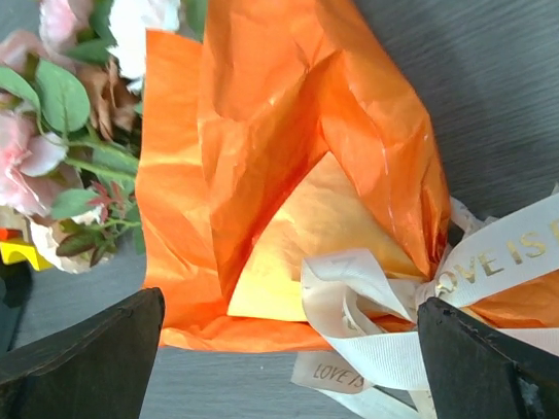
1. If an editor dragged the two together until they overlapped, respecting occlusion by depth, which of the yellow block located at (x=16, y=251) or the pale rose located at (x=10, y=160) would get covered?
the yellow block
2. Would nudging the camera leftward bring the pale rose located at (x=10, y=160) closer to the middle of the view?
yes
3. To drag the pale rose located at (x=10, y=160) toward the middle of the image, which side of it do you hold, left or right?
right
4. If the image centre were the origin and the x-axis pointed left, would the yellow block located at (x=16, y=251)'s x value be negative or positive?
positive
